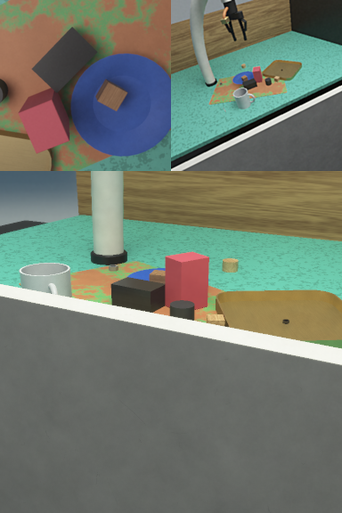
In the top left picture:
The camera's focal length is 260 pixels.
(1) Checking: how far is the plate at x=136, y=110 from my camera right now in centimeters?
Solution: roughly 44.9 centimeters
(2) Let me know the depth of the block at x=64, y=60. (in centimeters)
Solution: roughly 38.8 centimeters
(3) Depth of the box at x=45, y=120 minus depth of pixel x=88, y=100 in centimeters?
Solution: roughly -8.8 centimeters
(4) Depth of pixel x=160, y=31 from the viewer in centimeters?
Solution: roughly 43.1 centimeters
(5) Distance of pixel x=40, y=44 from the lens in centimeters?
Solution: roughly 42.2 centimeters
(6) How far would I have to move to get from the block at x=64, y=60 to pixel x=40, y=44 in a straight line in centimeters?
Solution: roughly 6.1 centimeters
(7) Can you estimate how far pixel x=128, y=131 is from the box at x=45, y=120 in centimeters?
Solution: roughly 16.7 centimeters
